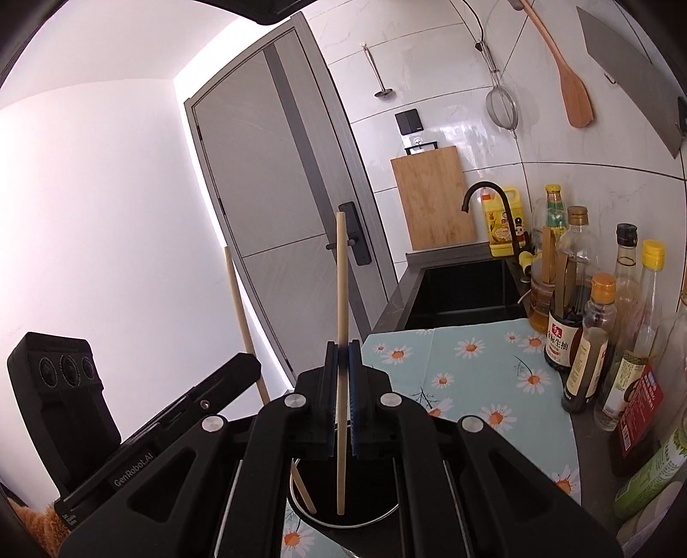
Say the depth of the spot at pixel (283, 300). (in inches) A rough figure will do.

58 inches

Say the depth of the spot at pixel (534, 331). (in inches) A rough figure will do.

17 inches

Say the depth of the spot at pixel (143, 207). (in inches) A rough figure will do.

41 inches

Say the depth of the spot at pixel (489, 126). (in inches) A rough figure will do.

27 inches

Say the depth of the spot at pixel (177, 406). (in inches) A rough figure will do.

4 inches

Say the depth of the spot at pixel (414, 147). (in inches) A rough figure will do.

33 inches

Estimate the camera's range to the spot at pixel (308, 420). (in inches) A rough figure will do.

3 inches

